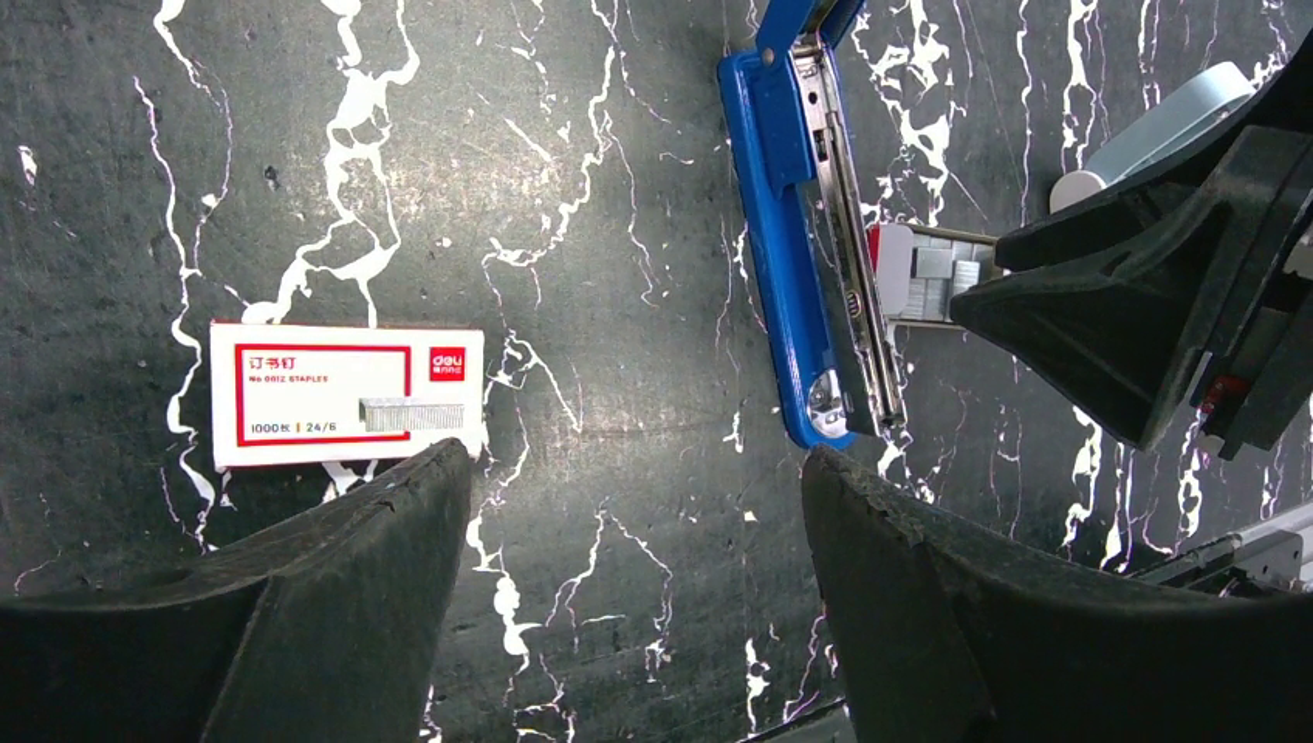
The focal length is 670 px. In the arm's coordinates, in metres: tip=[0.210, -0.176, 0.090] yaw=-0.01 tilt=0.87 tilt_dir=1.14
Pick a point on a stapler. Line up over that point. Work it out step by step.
Stapler: at (832, 349)
Spot straight below the gripper: (532, 408)
Error right in the image ≈ 0.105 m
Error up in the image ≈ 0.019 m
Image right, in the arm's axes = (cos(yaw), sin(yaw)) = (cos(-0.01), sin(-0.01)) = (1.000, -0.010)
Image up, in the arm's axes = (-sin(yaw), cos(yaw)) = (0.010, 1.000)
Move = error right × image right + error up × image up = 0.105 × (1.000, -0.010) + 0.019 × (0.010, 1.000) = (0.105, 0.018) m
New position = tip + move = (0.210, -0.176) + (0.105, 0.018) = (0.315, -0.158) m
Distance to move = √(0.105² + 0.018²) = 0.107 m
Already lined up (within 0.02 m)? 0.107 ≥ 0.02, so no
